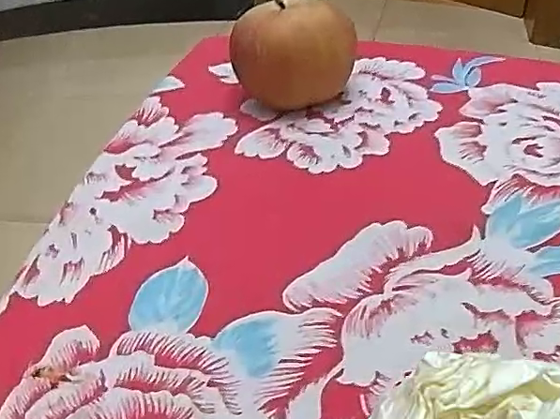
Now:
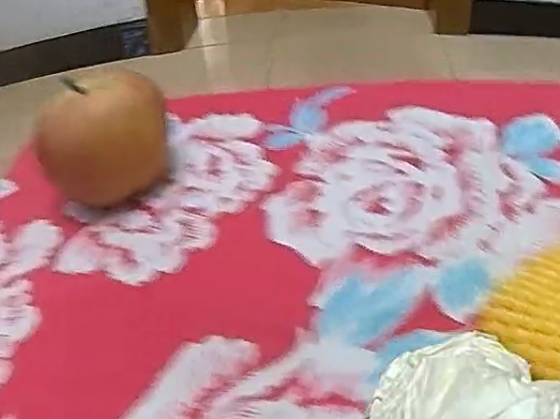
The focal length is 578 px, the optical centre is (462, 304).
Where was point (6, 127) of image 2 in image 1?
[100, 67]
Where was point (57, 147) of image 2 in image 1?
[258, 47]
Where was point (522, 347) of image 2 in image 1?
out of view
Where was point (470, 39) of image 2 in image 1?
out of view
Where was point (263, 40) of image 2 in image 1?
[363, 24]
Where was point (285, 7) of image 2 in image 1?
out of view
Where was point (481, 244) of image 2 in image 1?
out of view
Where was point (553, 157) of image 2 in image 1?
out of view
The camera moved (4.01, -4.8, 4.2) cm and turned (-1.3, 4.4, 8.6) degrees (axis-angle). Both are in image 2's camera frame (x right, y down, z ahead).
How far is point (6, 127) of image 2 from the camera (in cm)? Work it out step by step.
In image 1: (100, 67)
Lens distortion: too large to triangulate
Depth by eye ≈ 121.8 cm
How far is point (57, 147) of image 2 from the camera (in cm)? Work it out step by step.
In image 1: (258, 47)
Lens distortion: too large to triangulate
Depth by eye ≈ 20.8 cm
